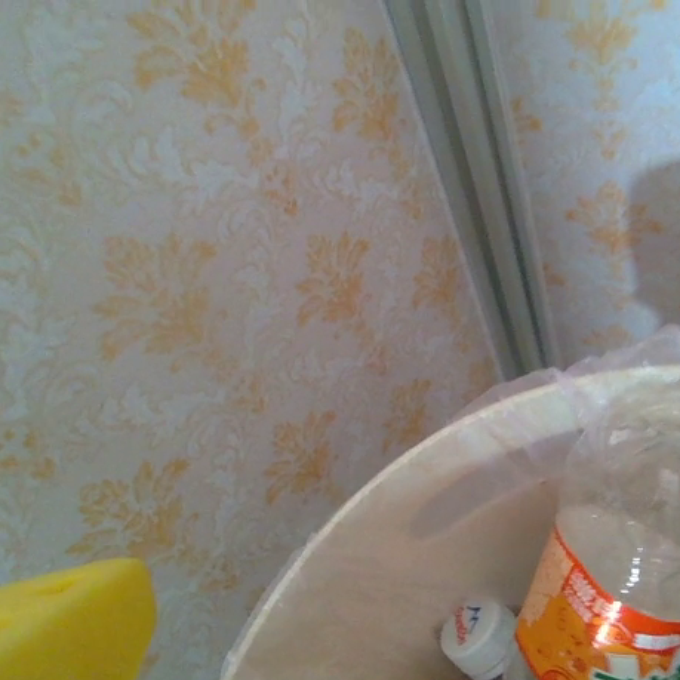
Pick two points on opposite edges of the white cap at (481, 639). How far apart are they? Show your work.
Real span ≈ 3.2 cm
Edges: (455, 665), (511, 610)
Span in the image = √((511 − 455)² + (665 − 610)²) = 78 px
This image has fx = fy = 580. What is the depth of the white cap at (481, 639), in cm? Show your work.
Distance from the camera = focal length × real span / span in the image = 580 × 3.2 / 78 = 23.8 cm
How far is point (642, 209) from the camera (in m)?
0.330
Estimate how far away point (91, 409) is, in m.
0.209
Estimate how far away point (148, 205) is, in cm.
20.6
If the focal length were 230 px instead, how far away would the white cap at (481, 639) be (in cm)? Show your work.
Distance from the camera = focal length × real span / span in the image = 230 × 3.2 / 78 = 9.4 cm
